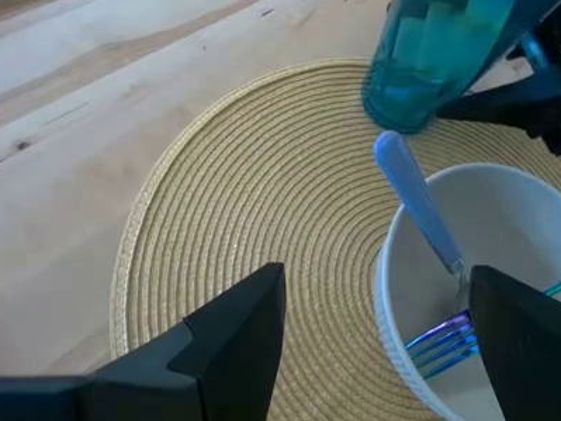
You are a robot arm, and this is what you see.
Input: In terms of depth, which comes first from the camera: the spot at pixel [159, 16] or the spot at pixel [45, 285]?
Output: I'd say the spot at pixel [45, 285].
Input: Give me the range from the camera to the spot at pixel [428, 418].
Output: Close to 29.2 centimetres.
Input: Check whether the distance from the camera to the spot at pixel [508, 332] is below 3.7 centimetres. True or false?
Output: false
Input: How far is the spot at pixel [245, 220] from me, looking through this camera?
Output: Estimated at 32.6 centimetres.
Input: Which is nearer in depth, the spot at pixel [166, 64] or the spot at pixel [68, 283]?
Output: The spot at pixel [68, 283] is the nearer one.
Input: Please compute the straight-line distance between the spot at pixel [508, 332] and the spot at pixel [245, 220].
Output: Best guess: 25.3 centimetres.
